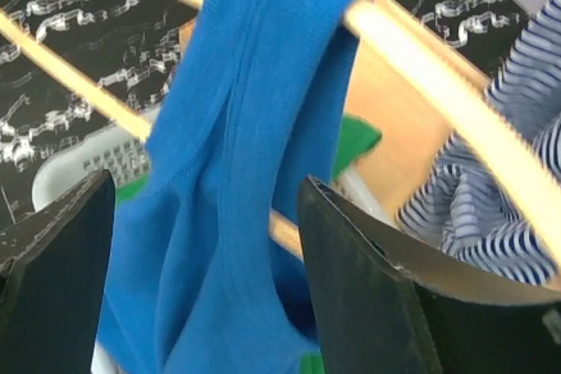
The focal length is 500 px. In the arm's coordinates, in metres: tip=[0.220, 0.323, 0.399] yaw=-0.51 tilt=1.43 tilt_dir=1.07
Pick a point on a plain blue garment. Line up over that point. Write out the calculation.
Plain blue garment: at (208, 322)
Where the gripper would land: (204, 278)
Error right in the image ≈ 0.002 m
Error up in the image ≈ -0.015 m
Image right, in the arm's axes = (cos(yaw), sin(yaw)) = (cos(-0.51), sin(-0.51)) = (0.873, -0.488)
Image up, in the arm's axes = (-sin(yaw), cos(yaw)) = (0.488, 0.873)
Move = error right · image right + error up · image up = 0.002 · (0.873, -0.488) + (-0.015) · (0.488, 0.873) = (-0.006, -0.014) m
Goal = tip + move = (0.220, 0.323) + (-0.006, -0.014) = (0.214, 0.309) m
Length of the move = √((-0.006)² + (-0.014)²) = 0.015 m
Lined up already (within 0.02 m)? 0.015 < 0.02, so yes
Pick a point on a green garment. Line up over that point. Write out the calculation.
Green garment: at (359, 136)
Where the gripper would land: (204, 278)
Error right in the image ≈ 0.137 m
Error up in the image ≈ 0.165 m
Image right, in the arm's axes = (cos(yaw), sin(yaw)) = (cos(-0.51), sin(-0.51)) = (0.873, -0.488)
Image up, in the arm's axes = (-sin(yaw), cos(yaw)) = (0.488, 0.873)
Move = error right · image right + error up · image up = 0.137 · (0.873, -0.488) + 0.165 · (0.488, 0.873) = (0.200, 0.077) m
Goal = tip + move = (0.220, 0.323) + (0.200, 0.077) = (0.420, 0.400) m
Length of the move = √(0.200² + 0.077²) = 0.214 m
Lined up already (within 0.02 m)? 0.214 ≥ 0.02, so no
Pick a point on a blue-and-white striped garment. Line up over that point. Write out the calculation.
Blue-and-white striped garment: at (550, 89)
Where the gripper would land: (204, 278)
Error right in the image ≈ 0.289 m
Error up in the image ≈ 0.181 m
Image right, in the arm's axes = (cos(yaw), sin(yaw)) = (cos(-0.51), sin(-0.51)) = (0.873, -0.488)
Image up, in the arm's axes = (-sin(yaw), cos(yaw)) = (0.488, 0.873)
Move = error right · image right + error up · image up = 0.289 · (0.873, -0.488) + 0.181 · (0.488, 0.873) = (0.341, 0.017) m
Goal = tip + move = (0.220, 0.323) + (0.341, 0.017) = (0.561, 0.340) m
Length of the move = √(0.341² + 0.017²) = 0.341 m
Lined up already (within 0.02 m)? 0.341 ≥ 0.02, so no
